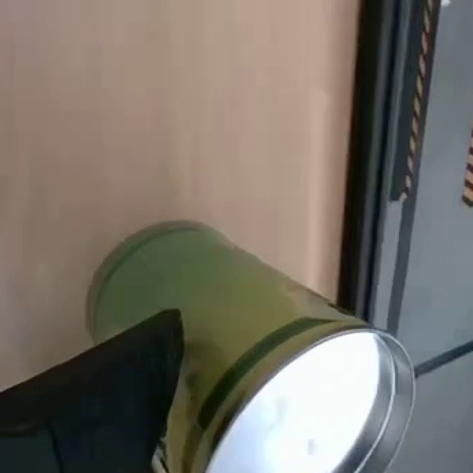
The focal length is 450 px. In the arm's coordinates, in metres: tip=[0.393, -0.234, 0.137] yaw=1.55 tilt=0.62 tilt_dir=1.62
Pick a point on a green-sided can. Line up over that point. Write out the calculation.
Green-sided can: pixel (252, 364)
Going straight down, the gripper lands at: (318, 313)
Gap right in the picture: about -0.022 m
Gap up in the picture: about -0.006 m
Picture right, in the arm's axes = (cos(yaw), sin(yaw)) = (cos(1.55), sin(1.55)) = (0.021, 1.000)
Picture up, in the arm's axes = (-sin(yaw), cos(yaw)) = (-1.000, 0.021)
Move = gap right * picture right + gap up * picture up = -0.022 * (0.021, 1.000) + (-0.006) * (-1.000, 0.021) = (0.006, -0.022) m
Target = tip + move = (0.393, -0.234) + (0.006, -0.022) = (0.399, -0.256) m
Length of the move = sqrt(0.006^2 + (-0.022)^2) = 0.023 m
Lined up before moving (within 0.02 m)? 0.023 >= 0.02, so no
